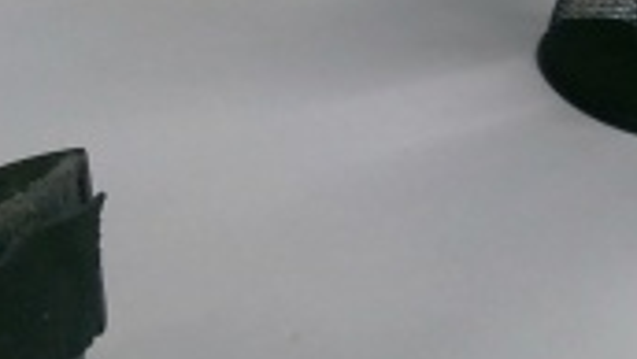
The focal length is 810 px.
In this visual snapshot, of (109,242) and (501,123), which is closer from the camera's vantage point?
(109,242)

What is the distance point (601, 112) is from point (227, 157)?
0.490ft

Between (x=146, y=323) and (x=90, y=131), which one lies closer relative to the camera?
(x=146, y=323)

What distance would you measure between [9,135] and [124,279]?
70mm

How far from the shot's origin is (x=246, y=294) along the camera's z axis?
229 millimetres

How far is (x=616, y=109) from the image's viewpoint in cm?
30.6

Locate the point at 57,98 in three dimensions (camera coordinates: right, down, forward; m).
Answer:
(-0.086, -0.028, 0.279)

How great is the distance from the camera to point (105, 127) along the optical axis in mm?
271

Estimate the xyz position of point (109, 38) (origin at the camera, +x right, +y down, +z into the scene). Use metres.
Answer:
(-0.077, -0.053, 0.308)

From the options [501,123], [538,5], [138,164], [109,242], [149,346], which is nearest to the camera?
[149,346]

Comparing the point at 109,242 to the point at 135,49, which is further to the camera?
the point at 135,49

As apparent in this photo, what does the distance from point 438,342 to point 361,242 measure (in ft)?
0.13

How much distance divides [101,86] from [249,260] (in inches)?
3.60

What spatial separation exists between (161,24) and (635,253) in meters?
0.20

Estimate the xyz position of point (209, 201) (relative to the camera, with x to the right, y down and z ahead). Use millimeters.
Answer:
(-32, 6, 253)

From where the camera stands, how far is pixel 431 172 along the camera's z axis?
27.6cm

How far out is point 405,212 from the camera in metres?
0.26

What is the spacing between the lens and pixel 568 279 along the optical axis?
248 millimetres

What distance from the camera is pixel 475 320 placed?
232mm

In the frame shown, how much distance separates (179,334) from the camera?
21.6cm

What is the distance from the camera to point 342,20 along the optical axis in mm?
340

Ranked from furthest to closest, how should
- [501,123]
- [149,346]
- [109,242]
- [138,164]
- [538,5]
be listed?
[538,5] > [501,123] > [138,164] > [109,242] > [149,346]

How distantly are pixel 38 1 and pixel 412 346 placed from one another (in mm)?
200
